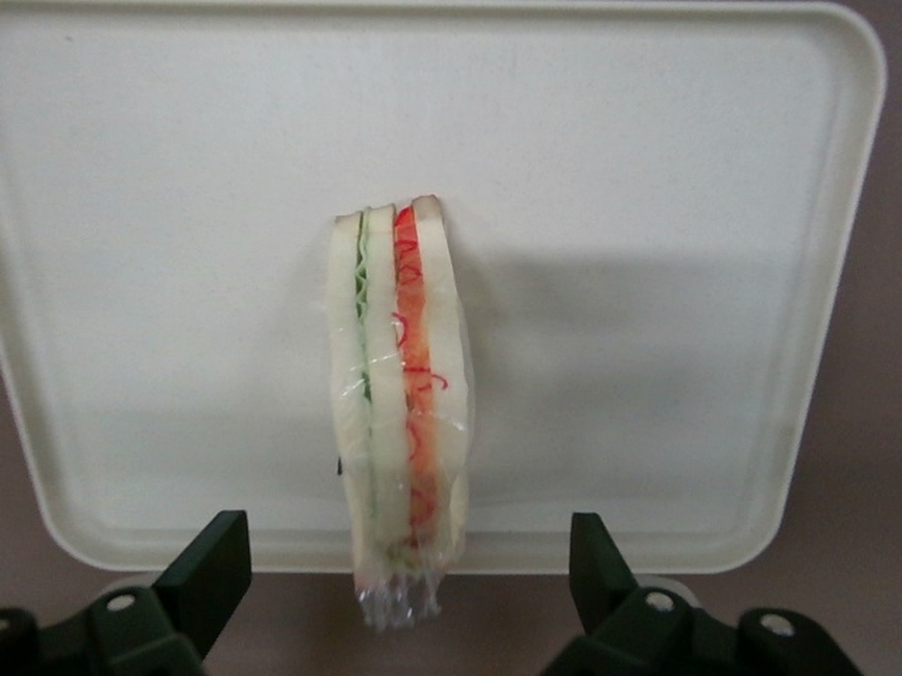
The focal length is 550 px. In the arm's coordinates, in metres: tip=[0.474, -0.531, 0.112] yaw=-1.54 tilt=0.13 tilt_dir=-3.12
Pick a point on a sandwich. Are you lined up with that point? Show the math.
Sandwich: pixel (396, 409)
Where the gripper would land: (418, 483)
Offset right in the picture ≈ -0.008 m
Offset up in the picture ≈ 0.021 m
Picture right, in the arm's axes = (cos(yaw), sin(yaw)) = (cos(-1.54), sin(-1.54)) = (0.031, -1.000)
Picture up, in the arm's axes = (-sin(yaw), cos(yaw)) = (1.000, 0.031)
Move = offset right * picture right + offset up * picture up = -0.008 * (0.031, -1.000) + 0.021 * (1.000, 0.031) = (0.021, 0.009) m
Goal = tip + move = (0.474, -0.531) + (0.021, 0.009) = (0.495, -0.522) m
Distance to move = sqrt(0.021^2 + 0.009^2) = 0.023 m
Lined up (within 0.02 m)? 0.023 >= 0.02, so no
